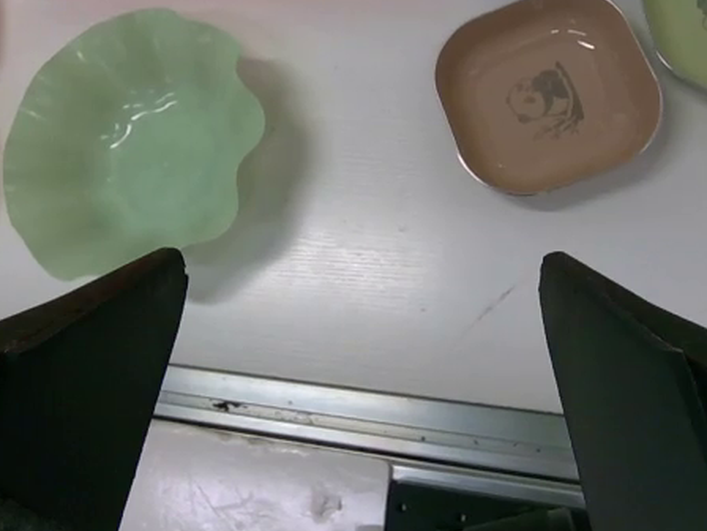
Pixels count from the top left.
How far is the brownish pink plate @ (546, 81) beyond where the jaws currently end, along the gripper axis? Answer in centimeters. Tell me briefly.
28.2cm more.
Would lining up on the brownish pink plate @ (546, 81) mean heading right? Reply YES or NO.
YES
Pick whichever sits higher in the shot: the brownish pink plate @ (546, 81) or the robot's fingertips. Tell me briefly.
The brownish pink plate @ (546, 81) is higher in the shot.
